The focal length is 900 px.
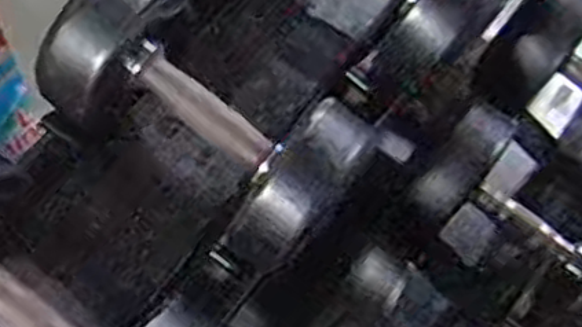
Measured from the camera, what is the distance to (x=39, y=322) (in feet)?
2.070

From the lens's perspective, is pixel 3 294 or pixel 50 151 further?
pixel 50 151

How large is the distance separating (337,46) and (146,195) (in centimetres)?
25.1

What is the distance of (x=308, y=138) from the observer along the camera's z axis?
25.76 inches

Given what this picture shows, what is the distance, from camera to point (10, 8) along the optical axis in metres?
1.103

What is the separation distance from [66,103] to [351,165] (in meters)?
0.228

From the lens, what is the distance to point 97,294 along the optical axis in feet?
2.328

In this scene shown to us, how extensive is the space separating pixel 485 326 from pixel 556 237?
0.131 metres

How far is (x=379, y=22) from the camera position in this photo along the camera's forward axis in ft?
2.741

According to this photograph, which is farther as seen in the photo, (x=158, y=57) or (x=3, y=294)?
(x=158, y=57)

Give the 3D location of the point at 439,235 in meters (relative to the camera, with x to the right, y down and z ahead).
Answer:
(0.168, 0.082, 1.024)

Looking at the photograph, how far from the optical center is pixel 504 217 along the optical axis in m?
1.012

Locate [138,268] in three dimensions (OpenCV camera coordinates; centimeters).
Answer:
(-12.4, 8.5, 72.1)

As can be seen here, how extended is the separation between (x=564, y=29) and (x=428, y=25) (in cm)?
31.7

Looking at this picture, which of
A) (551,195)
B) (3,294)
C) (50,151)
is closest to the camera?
(3,294)

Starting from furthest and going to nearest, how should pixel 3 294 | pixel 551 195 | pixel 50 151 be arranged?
pixel 551 195 > pixel 50 151 > pixel 3 294

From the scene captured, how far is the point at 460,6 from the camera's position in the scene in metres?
0.770

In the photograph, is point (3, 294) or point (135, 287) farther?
point (135, 287)

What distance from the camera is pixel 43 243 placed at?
701 millimetres

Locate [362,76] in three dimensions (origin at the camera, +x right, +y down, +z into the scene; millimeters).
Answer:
(66, -81, 834)

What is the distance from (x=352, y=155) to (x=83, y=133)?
0.217 meters

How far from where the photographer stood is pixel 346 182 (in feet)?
2.161

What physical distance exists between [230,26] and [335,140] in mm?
158
